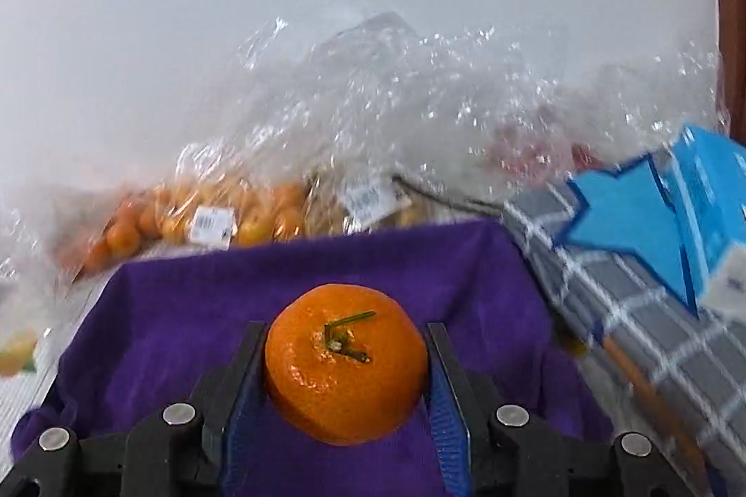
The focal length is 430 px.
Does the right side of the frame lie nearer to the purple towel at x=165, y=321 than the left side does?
No

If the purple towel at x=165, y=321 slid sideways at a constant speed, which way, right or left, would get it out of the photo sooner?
Left

